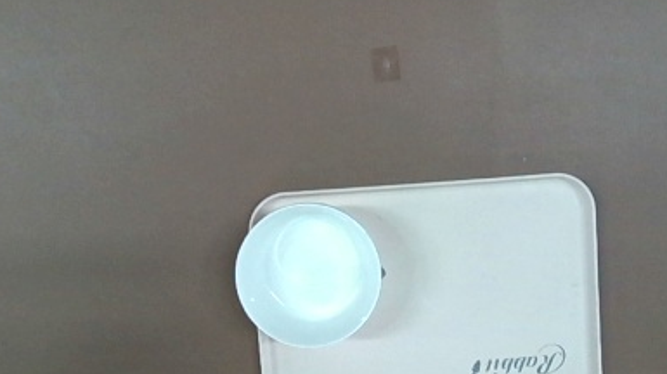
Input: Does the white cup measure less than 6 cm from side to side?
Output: no
